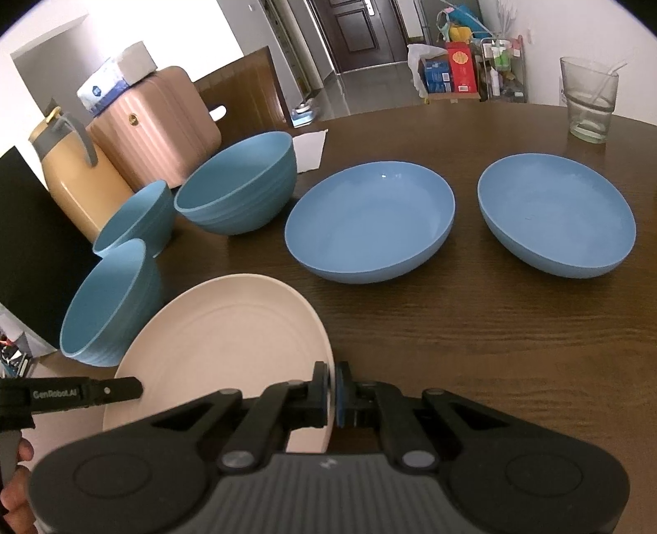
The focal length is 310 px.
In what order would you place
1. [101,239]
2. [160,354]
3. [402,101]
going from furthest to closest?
[402,101], [101,239], [160,354]

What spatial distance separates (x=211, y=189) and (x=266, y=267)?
0.155m

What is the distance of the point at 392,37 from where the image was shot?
11.206 ft

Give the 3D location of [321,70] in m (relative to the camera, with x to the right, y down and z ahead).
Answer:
(-0.106, -2.777, 3.697)

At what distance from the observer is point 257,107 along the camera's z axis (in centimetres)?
67.0

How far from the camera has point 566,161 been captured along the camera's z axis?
216 mm

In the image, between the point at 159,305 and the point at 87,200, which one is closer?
the point at 159,305

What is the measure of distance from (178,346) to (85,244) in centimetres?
51.4

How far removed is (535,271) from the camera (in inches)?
7.67

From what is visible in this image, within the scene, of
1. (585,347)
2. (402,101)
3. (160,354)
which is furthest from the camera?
(402,101)

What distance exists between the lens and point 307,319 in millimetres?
167

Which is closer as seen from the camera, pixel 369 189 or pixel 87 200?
pixel 369 189

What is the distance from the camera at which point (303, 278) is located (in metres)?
0.267

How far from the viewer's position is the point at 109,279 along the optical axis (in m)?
0.311

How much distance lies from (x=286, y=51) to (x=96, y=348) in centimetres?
379.2

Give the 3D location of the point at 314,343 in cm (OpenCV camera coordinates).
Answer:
(-0.8, 4.1, 16.4)

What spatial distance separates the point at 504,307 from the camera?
7.34 inches

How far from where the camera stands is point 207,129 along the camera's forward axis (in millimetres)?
545

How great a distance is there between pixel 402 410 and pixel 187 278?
31.8 centimetres

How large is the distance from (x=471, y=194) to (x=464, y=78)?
1.560m

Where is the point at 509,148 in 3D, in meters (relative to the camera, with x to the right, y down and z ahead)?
(0.218, -0.150, 0.308)

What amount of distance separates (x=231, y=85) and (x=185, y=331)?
0.681 meters

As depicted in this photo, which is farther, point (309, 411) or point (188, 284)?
point (188, 284)
